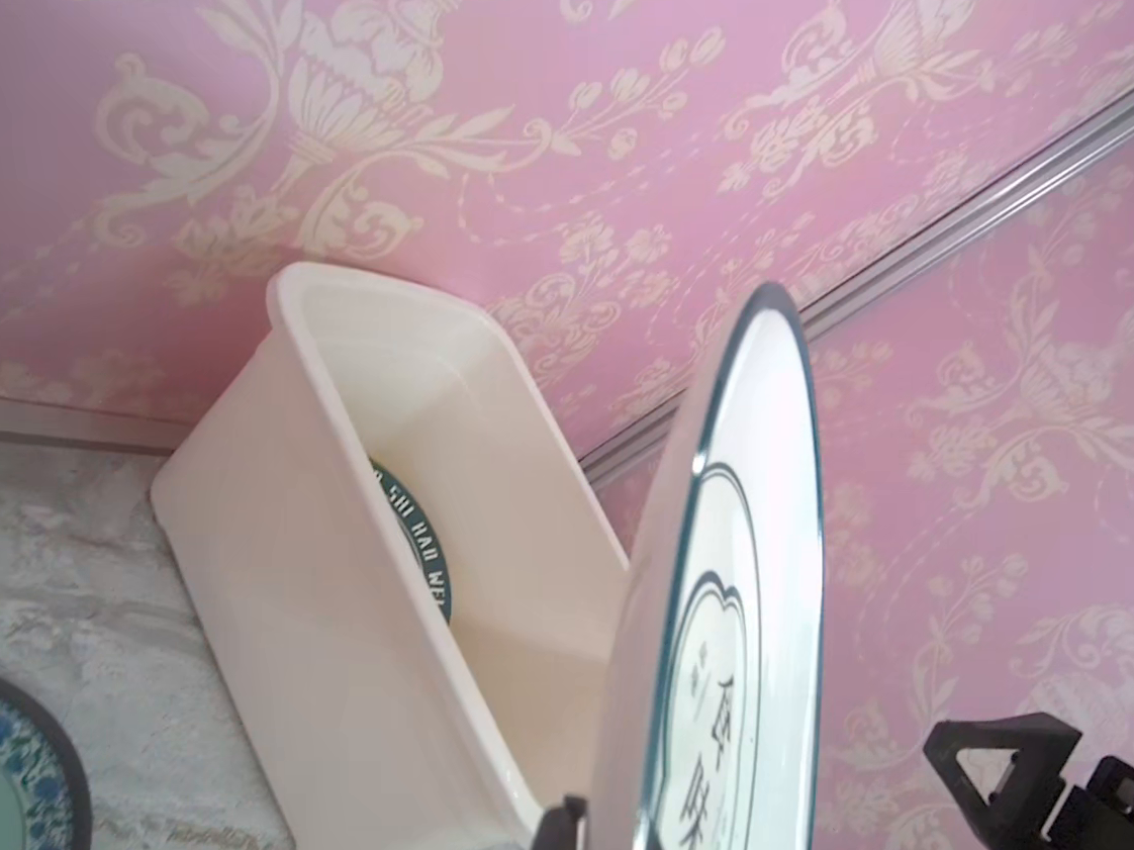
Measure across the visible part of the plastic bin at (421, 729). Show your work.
Physical span ≈ 27.1 cm
Edges: (208, 640), (585, 479)
Span in the image = √((585 - 208)² + (640 - 479)²) = 410 px
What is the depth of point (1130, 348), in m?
0.70
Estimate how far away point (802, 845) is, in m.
0.20
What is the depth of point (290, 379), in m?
0.36
